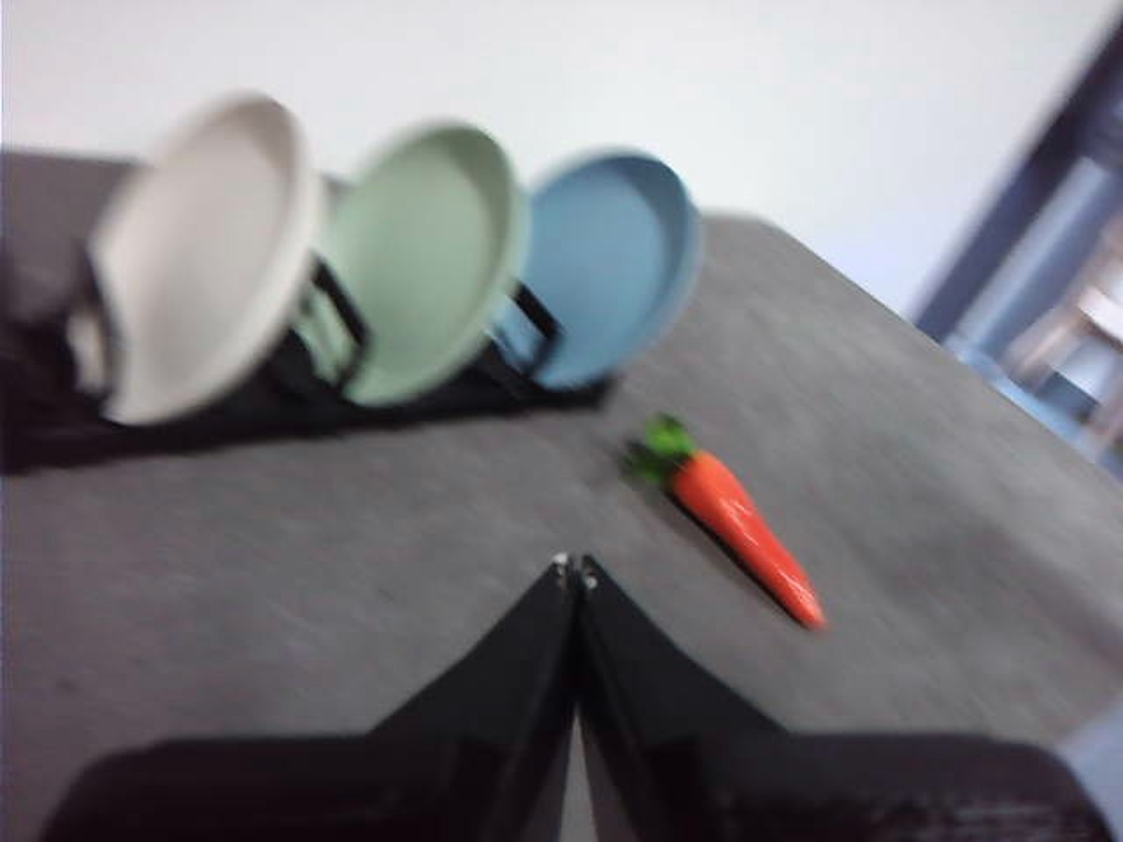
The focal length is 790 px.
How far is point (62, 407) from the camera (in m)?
0.43
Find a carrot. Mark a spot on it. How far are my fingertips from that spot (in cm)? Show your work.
Where the fingertips would meet: pixel (574, 583), depth ≈ 13.3 cm
Carrot: pixel (695, 478), depth ≈ 55.7 cm
Ahead = object depth - fingertip depth = 55.7 - 13.3 = 42.4 cm
Right of the fingertips ≈ 8.5 cm
Down from the fingertips ≈ 1.2 cm
Distance = √(ahead² + right² + down²) = √(42.4² + 8.5² + 1.2²) = 43.3 cm
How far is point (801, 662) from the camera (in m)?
0.49
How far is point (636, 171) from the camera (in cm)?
61.5
